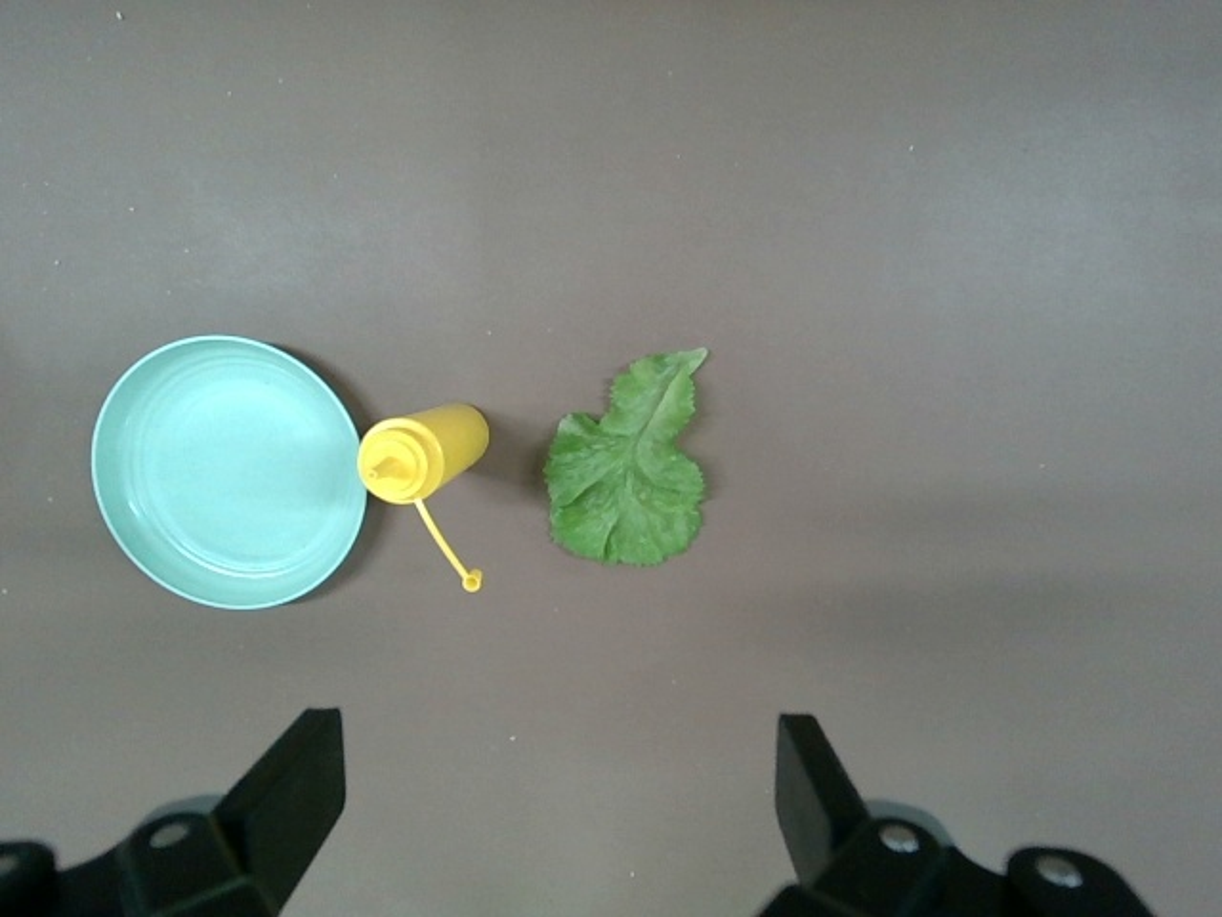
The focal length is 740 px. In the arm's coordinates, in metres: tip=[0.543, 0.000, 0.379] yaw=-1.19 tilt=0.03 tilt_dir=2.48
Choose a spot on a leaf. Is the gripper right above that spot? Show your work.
Leaf: at (625, 491)
Where the gripper would land: (611, 475)
Error right in the image ≈ 0.010 m
Error up in the image ≈ -0.013 m
Image right, in the arm's axes = (cos(yaw), sin(yaw)) = (cos(-1.19), sin(-1.19)) = (0.372, -0.928)
Image up, in the arm's axes = (-sin(yaw), cos(yaw)) = (0.928, 0.372)
Move = error right · image right + error up · image up = 0.010 · (0.372, -0.928) + (-0.013) · (0.928, 0.372) = (-0.008, -0.014) m
Goal = tip + move = (0.543, 0.000) + (-0.008, -0.014) = (0.535, -0.014) m
Distance to move = √((-0.008)² + (-0.014)²) = 0.016 m
Lined up (within 0.02 m)? 0.016 < 0.02, so yes
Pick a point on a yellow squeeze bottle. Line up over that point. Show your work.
Yellow squeeze bottle: at (413, 453)
Where the gripper would land: (611, 475)
Error right in the image ≈ -0.100 m
Error up in the image ≈ 0.035 m
Image right, in the arm's axes = (cos(yaw), sin(yaw)) = (cos(-1.19), sin(-1.19)) = (0.372, -0.928)
Image up, in the arm's axes = (-sin(yaw), cos(yaw)) = (0.928, 0.372)
Move = error right · image right + error up · image up = -0.100 · (0.372, -0.928) + 0.035 · (0.928, 0.372) = (-0.005, 0.106) m
Goal = tip + move = (0.543, 0.000) + (-0.005, 0.106) = (0.538, 0.106) m
Distance to move = √((-0.005)² + 0.106²) = 0.106 m
Lined up to begin with (within 0.02 m)? 0.106 ≥ 0.02, so no
